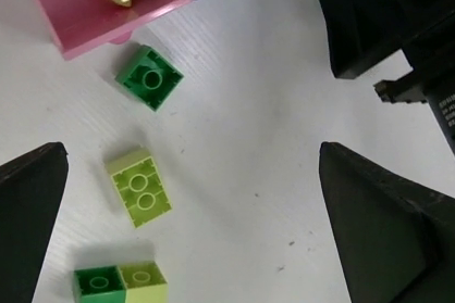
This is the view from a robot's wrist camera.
Prompt: If y increases upward from the bottom of the image, is the y of the green brick seen at column 98, row 287 minus the y of the green lego seen at column 149, row 77 negative or positive?
Response: negative

Prompt: To move the green brick seen at column 98, row 287 toward the frame edge it is already nearest, should the wrist yaw right or left?
Response: right

Prompt: For someone behind the camera facing the same way, is the green lego seen at column 149, row 77 on their left-hand side?
Response: yes

